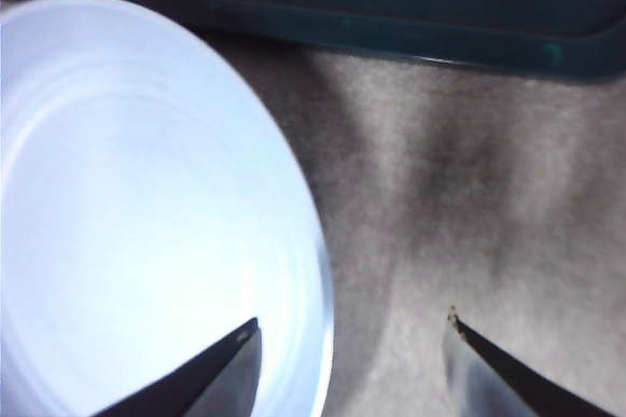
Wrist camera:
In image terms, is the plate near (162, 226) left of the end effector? yes
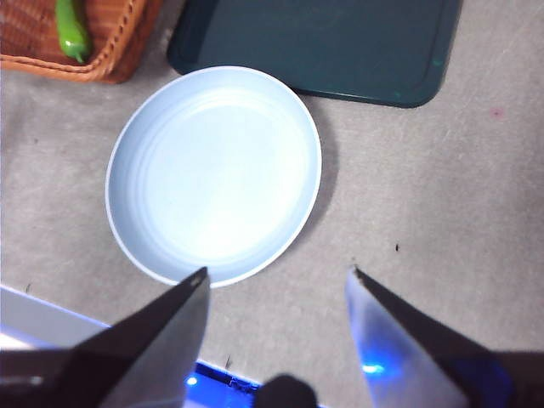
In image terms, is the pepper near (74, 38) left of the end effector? yes
